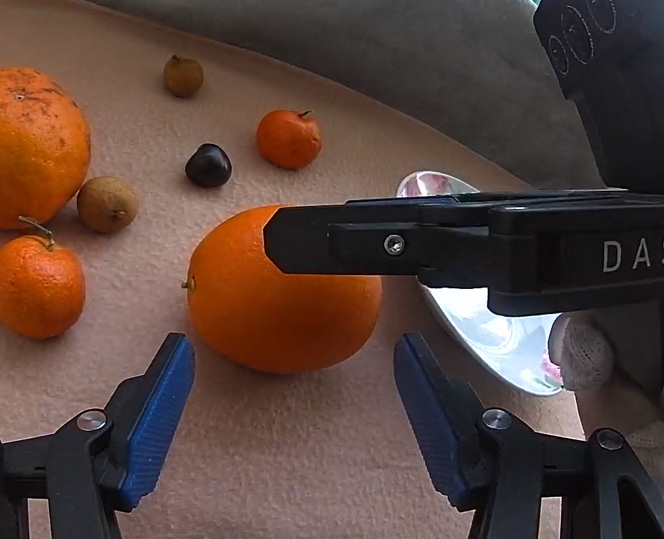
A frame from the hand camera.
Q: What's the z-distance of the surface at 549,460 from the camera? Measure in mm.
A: It's 69 mm away.
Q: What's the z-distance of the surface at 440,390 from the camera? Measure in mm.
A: It's 91 mm away.
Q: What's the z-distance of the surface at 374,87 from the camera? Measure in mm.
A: It's 335 mm away.
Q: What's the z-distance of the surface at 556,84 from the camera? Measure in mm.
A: It's 356 mm away.
